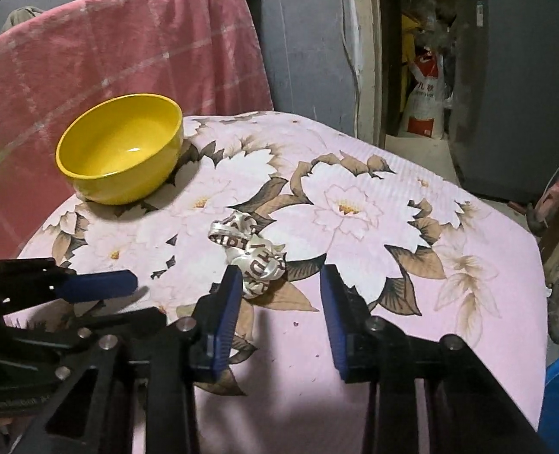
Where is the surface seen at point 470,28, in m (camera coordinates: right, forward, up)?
(0.719, 0.573, 0.718)

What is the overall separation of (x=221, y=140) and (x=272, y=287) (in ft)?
0.572

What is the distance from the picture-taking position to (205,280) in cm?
17.4

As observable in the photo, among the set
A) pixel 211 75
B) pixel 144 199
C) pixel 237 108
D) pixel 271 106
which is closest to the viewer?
pixel 144 199

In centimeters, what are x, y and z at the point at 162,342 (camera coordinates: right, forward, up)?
(-3.5, 7.0, -3.6)

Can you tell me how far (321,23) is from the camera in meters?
0.429

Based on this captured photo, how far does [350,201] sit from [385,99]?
1.783 ft

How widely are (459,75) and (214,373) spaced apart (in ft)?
4.436

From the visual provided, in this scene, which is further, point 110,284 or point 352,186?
point 352,186

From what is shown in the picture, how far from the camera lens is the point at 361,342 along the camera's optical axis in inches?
2.91

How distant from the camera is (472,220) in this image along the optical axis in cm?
16.7

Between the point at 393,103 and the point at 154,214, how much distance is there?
1353 mm

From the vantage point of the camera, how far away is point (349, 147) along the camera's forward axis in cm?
23.1

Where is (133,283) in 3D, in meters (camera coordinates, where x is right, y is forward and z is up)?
(-0.097, 0.156, -0.039)

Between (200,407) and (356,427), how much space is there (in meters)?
0.081

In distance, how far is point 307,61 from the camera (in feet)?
1.656

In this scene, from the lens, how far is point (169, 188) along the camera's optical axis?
0.792 feet

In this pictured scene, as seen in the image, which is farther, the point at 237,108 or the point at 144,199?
the point at 237,108

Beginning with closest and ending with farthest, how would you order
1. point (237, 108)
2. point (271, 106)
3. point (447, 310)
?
1. point (447, 310)
2. point (237, 108)
3. point (271, 106)

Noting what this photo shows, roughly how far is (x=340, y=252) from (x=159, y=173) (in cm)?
16.6

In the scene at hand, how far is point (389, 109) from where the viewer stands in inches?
47.51

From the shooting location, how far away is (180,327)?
78 millimetres

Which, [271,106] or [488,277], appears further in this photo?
[271,106]
